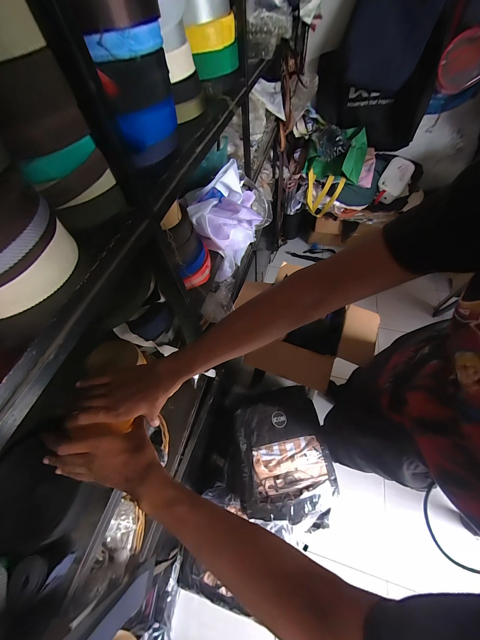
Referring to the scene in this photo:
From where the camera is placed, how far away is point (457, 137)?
1445 mm

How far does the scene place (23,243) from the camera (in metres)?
0.205

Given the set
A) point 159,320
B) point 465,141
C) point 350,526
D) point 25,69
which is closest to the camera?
point 25,69

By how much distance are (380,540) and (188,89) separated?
161.9 cm

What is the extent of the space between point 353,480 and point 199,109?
1.460 meters

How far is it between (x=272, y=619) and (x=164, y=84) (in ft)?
2.130

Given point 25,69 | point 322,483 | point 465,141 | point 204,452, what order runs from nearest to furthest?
point 25,69 < point 322,483 < point 204,452 < point 465,141

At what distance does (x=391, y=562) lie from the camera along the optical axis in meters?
0.931

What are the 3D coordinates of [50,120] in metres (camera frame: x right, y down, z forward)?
(-0.180, -0.190, 0.220)

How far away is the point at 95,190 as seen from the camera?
0.931 feet

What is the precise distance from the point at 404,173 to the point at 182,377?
189.9cm

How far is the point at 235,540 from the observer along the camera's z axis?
0.252m

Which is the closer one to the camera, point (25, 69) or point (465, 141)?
point (25, 69)

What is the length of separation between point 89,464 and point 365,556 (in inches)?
48.83

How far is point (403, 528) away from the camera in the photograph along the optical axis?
0.972m

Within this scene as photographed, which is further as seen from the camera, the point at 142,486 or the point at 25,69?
the point at 142,486

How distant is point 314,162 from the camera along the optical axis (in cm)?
144.9

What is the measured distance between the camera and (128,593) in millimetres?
354

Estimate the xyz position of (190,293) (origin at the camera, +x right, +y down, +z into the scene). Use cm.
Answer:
(-12.2, -6.5, 56.9)

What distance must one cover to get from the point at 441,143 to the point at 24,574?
243.5cm

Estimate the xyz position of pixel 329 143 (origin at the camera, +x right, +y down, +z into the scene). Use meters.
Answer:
(0.555, -1.100, 1.440)

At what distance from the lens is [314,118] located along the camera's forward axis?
146.3 centimetres

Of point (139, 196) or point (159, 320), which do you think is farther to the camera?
point (159, 320)
